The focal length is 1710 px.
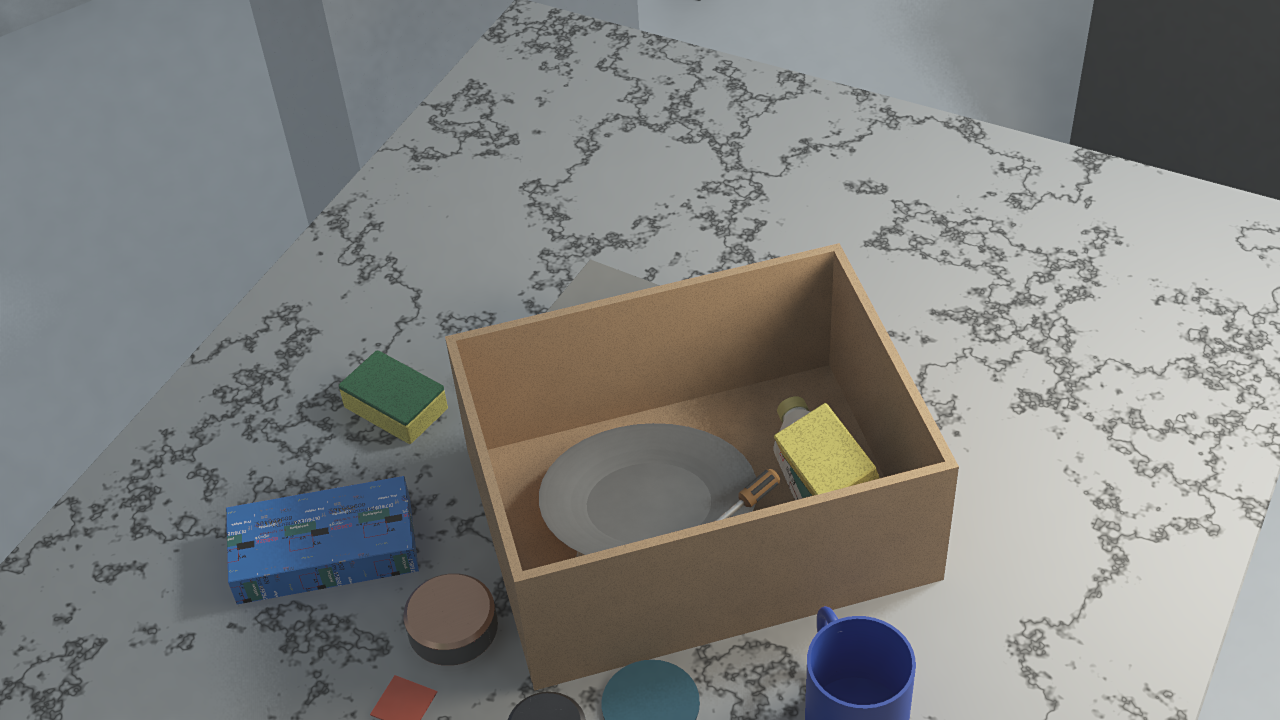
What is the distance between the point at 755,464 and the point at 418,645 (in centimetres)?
38.8

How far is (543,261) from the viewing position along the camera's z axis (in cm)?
194.2

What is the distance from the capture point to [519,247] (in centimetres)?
196.0

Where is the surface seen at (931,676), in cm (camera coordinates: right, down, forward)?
(26.4, 28.7, 154.7)

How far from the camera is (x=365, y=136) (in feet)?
8.31

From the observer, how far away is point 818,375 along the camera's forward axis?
1.80 metres

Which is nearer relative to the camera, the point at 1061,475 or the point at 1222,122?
the point at 1061,475

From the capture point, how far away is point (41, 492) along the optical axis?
2.83 metres

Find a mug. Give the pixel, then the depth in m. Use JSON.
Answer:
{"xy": [858, 670], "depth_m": 1.537}

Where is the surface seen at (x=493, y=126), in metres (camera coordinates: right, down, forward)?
(-0.181, -0.289, 2.111)

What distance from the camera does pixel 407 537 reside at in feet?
5.37

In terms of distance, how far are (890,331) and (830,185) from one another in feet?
0.80

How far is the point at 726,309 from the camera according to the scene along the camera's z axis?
1702mm

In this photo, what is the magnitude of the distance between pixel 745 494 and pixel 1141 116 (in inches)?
62.20

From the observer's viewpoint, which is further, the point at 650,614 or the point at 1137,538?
the point at 1137,538

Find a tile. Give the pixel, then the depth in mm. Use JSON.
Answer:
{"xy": [403, 701], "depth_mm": 1556}

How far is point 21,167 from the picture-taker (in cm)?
340.2

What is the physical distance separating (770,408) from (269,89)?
2070 millimetres

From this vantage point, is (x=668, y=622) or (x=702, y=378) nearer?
(x=668, y=622)
